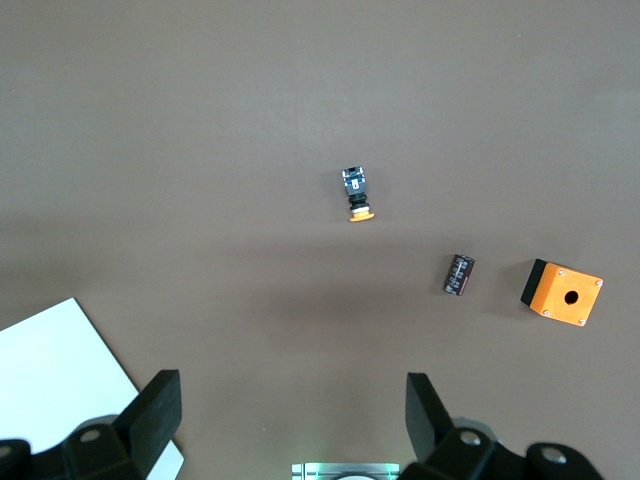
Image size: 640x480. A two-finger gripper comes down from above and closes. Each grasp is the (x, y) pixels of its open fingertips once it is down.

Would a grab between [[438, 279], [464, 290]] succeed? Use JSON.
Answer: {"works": true}

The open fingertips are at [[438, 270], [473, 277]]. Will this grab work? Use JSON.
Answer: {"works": true}

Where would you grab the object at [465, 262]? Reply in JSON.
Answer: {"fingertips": [[457, 298], [458, 247]]}

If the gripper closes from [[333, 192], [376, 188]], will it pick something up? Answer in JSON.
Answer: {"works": true}

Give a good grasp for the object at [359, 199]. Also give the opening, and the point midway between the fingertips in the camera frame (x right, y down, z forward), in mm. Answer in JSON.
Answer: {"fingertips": [[341, 195], [370, 190]], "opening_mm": 46, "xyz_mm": [52, -76, 604]}

